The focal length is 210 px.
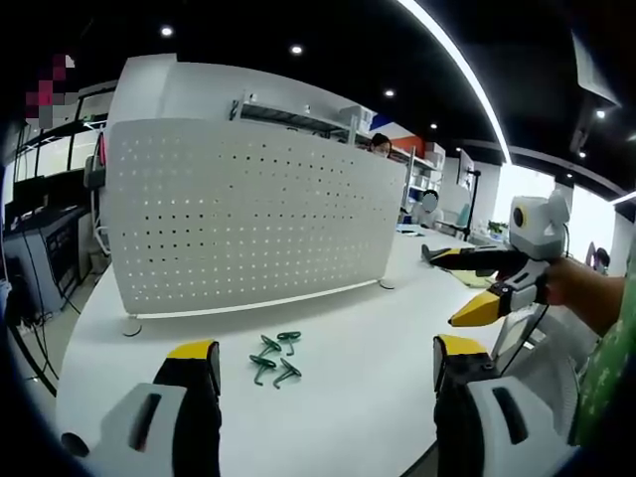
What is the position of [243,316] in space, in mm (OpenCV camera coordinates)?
(-165, 153, 400)

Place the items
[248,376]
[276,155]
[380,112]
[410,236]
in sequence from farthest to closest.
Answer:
1. [380,112]
2. [410,236]
3. [276,155]
4. [248,376]

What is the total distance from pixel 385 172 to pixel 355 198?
0.405ft

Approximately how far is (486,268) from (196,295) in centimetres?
49.4

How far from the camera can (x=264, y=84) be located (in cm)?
221.7

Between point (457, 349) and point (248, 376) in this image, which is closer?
point (457, 349)

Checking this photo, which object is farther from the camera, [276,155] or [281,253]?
[281,253]

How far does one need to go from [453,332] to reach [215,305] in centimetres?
55.2

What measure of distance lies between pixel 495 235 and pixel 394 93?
10.043 ft

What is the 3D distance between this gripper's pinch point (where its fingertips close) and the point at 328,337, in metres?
0.290

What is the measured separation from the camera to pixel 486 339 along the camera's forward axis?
37.2 cm

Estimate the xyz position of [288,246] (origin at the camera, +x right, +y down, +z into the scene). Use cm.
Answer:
(-7.2, 0.7, 43.7)

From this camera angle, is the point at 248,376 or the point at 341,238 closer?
the point at 248,376

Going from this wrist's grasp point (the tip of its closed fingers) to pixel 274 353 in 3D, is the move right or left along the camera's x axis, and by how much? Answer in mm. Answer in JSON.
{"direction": "left", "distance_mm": 80}

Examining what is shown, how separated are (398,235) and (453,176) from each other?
453.4 cm

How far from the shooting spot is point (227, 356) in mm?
287

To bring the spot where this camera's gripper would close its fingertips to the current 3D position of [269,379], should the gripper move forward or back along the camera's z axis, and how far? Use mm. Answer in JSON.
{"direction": "forward", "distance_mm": 140}

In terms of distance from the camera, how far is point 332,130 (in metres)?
2.767

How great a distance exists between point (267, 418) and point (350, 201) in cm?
46.1

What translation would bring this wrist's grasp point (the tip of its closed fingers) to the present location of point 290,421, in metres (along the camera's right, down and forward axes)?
(-0.039, 0.182, 0.073)

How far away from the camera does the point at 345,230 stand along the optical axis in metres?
0.510

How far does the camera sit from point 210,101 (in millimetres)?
1915

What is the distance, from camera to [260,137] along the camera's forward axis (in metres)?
0.330

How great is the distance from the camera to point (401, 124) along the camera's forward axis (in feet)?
12.479

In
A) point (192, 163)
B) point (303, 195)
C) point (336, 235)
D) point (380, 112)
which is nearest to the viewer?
point (192, 163)

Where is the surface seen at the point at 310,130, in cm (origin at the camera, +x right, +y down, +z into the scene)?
(-18.6, -169.0, 283.1)

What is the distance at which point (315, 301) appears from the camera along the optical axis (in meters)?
0.502
